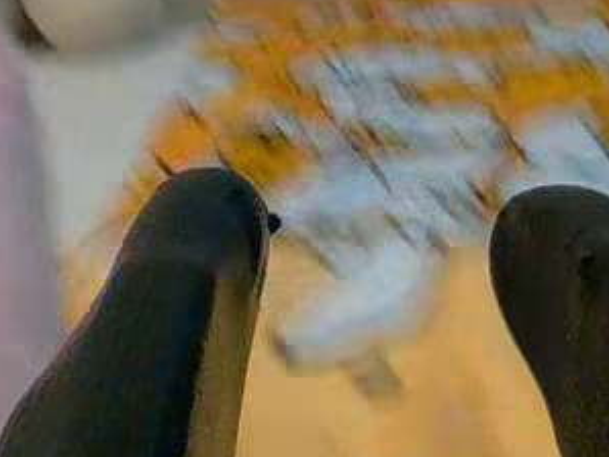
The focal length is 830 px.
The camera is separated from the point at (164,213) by 0.089 m.
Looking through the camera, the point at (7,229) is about 0.320 m away.
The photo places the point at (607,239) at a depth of 0.081 m.
